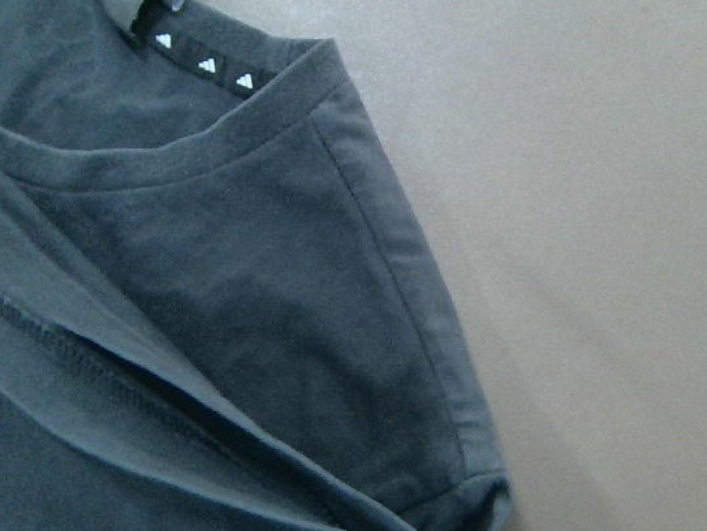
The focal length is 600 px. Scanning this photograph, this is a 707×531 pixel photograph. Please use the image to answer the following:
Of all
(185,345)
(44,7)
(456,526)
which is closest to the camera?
(456,526)

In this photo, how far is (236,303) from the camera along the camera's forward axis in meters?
0.20

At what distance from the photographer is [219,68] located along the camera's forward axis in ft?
0.71

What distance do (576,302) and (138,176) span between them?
152 mm

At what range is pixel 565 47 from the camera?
201 mm

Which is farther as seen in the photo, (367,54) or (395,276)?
(367,54)

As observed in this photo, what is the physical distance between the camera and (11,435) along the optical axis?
0.652 feet

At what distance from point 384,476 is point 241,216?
9.5cm

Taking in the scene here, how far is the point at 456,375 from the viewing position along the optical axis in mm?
178

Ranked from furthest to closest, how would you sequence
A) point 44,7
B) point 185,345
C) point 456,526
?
point 44,7 > point 185,345 > point 456,526

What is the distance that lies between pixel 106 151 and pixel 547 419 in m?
0.17

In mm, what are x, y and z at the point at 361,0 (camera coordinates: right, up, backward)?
(3, 96, -219)

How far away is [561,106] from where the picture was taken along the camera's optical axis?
7.77 inches

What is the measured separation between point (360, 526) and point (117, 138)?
0.15 m

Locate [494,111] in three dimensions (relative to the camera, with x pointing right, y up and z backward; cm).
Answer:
(4.7, 5.2, -20.1)

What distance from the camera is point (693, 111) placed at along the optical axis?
0.621ft

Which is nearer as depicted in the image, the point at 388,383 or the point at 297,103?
the point at 388,383

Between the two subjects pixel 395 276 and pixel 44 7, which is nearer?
pixel 395 276

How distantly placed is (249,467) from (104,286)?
2.99 inches

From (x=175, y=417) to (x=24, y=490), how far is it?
0.05 metres

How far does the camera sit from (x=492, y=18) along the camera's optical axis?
0.684ft

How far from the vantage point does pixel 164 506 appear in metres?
0.19

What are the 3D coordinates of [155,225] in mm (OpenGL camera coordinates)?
(-67, 14, -209)
